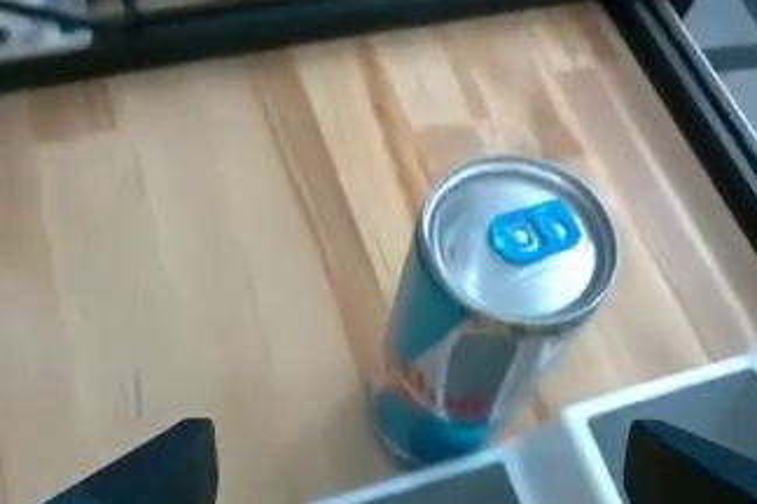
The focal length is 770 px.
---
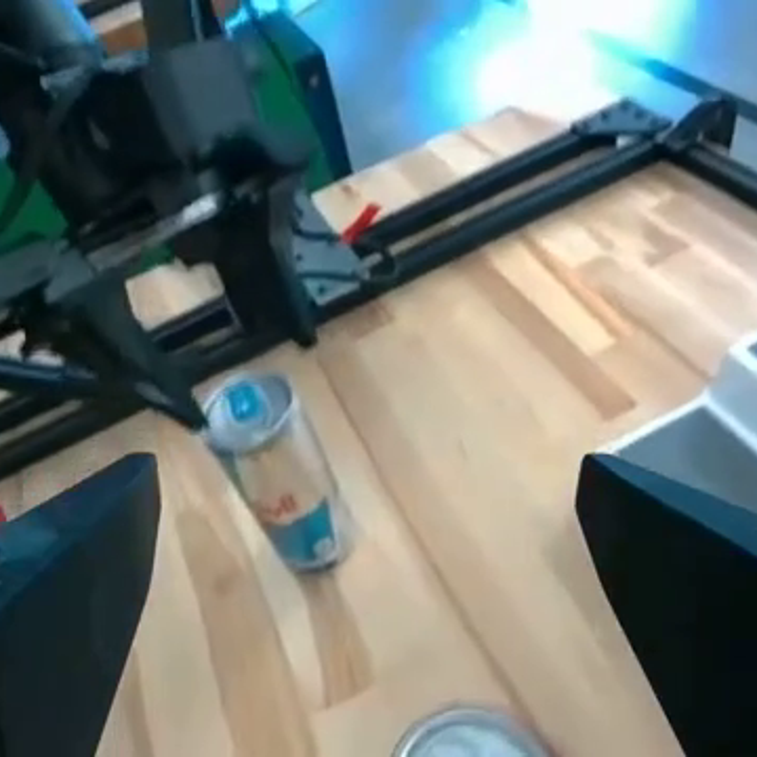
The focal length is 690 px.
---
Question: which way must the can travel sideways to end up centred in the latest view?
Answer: right

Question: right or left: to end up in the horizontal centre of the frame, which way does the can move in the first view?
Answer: left

